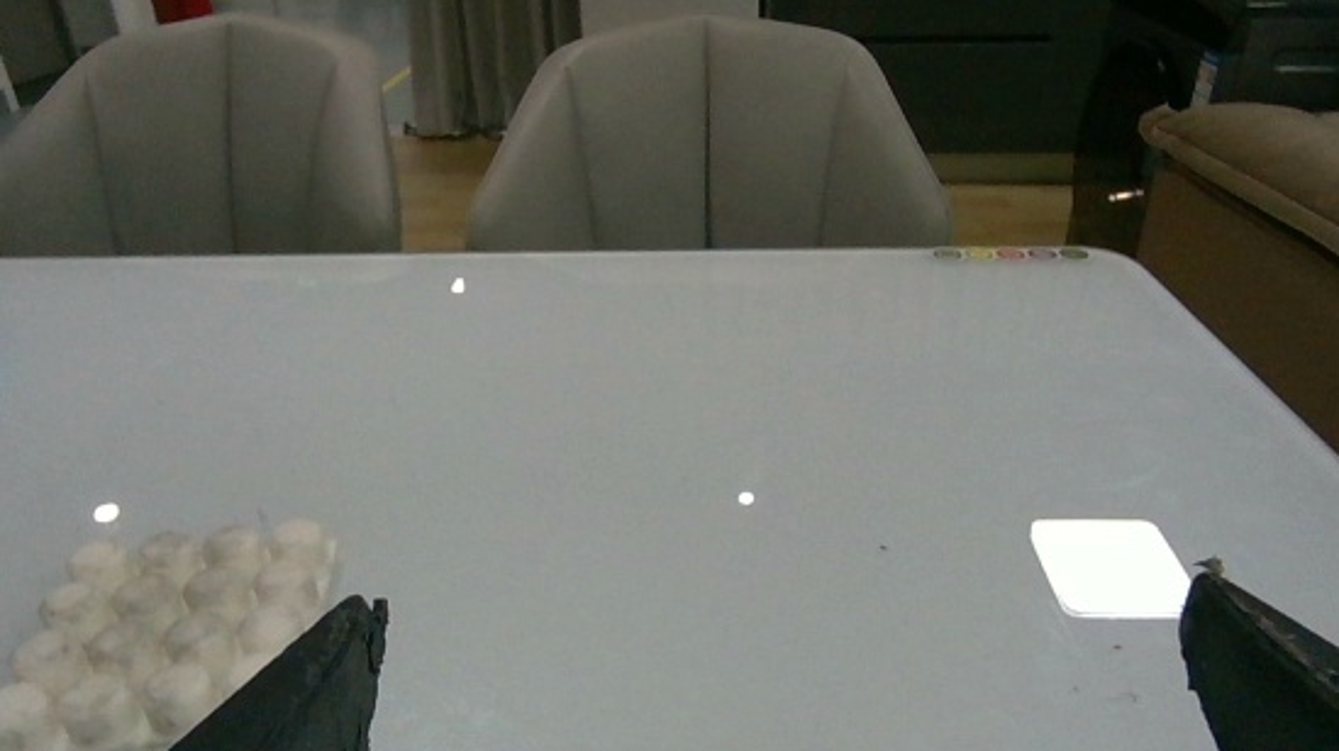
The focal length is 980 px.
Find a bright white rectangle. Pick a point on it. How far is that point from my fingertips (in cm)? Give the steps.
Where the fingertips would meet: pixel (738, 607), depth ≈ 10.0 cm
Bright white rectangle: pixel (1108, 566), depth ≈ 50.8 cm
Forward = object depth - fingertip depth = 50.8 - 10.0 = 40.8 cm
Right of the fingertips ≈ 22.7 cm
Down from the fingertips ≈ 7.1 cm
Straight-line distance = √(forward² + right² + down²) = √(40.8² + 22.7² + 7.1²) = 47.2 cm
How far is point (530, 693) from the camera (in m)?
0.43
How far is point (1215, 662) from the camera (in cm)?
9.4
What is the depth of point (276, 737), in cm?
7.9
